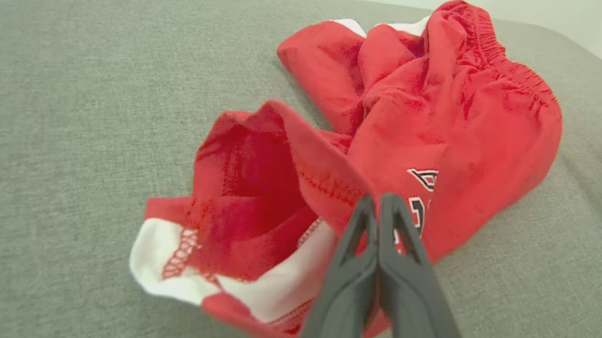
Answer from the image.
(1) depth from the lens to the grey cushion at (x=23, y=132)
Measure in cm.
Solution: 20.5 centimeters
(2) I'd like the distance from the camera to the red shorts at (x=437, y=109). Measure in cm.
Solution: 23.2 centimeters
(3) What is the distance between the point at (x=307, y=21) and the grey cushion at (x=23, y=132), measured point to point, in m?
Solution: 0.251 meters
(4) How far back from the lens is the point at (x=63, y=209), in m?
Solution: 0.180 meters
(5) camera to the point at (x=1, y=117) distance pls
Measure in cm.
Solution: 21.0 centimeters
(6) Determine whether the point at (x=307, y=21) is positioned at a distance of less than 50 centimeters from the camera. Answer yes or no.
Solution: Yes
